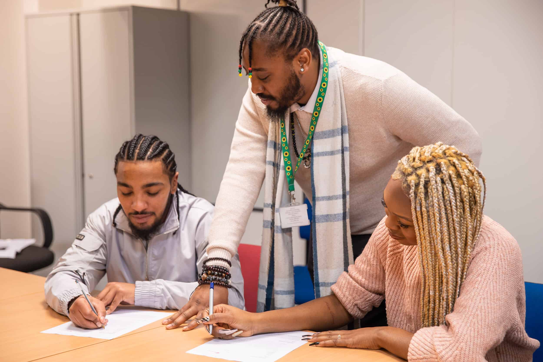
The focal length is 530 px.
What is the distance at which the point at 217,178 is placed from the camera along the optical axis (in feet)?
13.5

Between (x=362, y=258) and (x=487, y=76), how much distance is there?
5.22 feet

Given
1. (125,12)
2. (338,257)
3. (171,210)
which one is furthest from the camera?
(125,12)

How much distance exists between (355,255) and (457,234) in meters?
0.70

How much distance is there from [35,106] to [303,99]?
10.9ft

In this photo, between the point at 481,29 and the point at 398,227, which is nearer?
the point at 398,227

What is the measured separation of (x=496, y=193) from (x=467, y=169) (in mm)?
1658

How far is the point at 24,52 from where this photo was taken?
476 cm

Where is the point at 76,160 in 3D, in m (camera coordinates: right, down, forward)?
(-1.54, -0.16, 4.20)

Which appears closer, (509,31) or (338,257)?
(338,257)

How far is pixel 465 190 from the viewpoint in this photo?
118 cm

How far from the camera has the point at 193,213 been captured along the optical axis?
2.07 meters

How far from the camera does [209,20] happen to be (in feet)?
13.2

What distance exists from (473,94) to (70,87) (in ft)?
9.83

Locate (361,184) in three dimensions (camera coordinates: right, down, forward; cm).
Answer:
(31, 1, 182)

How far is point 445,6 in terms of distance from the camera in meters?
2.80

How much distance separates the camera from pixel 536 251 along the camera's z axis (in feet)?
8.52

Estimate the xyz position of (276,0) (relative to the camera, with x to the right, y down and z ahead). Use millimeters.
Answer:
(16, -587, 1722)

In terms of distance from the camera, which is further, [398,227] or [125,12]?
[125,12]

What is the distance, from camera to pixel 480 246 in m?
1.23

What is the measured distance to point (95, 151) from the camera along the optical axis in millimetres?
4094

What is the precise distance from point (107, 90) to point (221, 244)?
2.73 metres

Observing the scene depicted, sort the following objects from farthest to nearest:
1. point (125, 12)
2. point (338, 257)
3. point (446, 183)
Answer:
1. point (125, 12)
2. point (338, 257)
3. point (446, 183)
